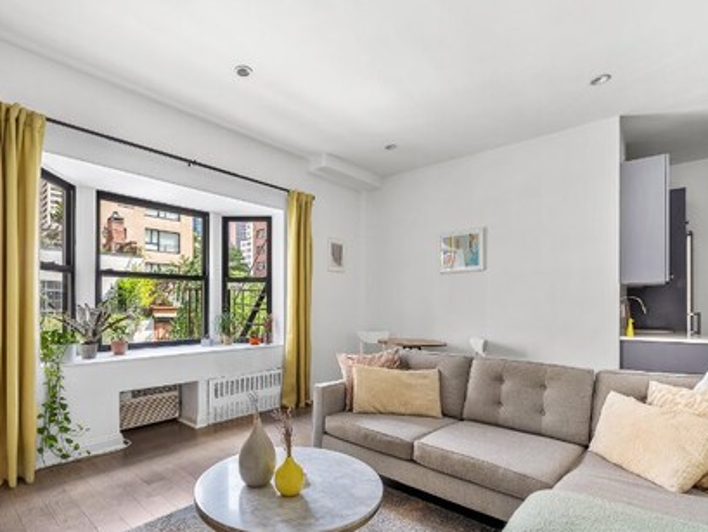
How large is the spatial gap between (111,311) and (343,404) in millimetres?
2083

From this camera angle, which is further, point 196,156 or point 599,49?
point 196,156

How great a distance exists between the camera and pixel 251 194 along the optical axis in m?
4.01

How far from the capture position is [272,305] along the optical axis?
4.44m

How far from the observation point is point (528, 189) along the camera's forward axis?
4258 mm

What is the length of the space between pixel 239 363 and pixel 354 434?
1.78m

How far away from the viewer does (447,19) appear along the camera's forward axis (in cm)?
254

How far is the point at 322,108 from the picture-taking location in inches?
140

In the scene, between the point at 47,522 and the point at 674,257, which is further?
the point at 674,257

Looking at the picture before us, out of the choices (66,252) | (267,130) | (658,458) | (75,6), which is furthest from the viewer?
(267,130)

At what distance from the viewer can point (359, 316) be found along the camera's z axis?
5232mm

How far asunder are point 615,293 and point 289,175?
3181 millimetres

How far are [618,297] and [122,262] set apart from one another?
430cm

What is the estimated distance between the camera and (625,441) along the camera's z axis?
1.90 meters

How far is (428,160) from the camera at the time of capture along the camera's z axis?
4827mm

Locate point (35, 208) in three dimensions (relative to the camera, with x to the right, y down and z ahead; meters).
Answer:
(-1.98, -0.35, 2.40)

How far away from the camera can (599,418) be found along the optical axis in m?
2.13

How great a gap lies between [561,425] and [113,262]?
11.8 feet

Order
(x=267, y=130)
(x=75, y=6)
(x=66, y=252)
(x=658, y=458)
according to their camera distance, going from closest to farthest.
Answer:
(x=658, y=458) < (x=75, y=6) < (x=66, y=252) < (x=267, y=130)

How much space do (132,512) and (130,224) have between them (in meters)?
2.57

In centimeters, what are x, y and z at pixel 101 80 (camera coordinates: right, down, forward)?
(-184, -132, 293)

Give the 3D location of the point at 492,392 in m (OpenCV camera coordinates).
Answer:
(0.83, 0.79, 2.57)

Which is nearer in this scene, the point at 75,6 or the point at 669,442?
the point at 669,442
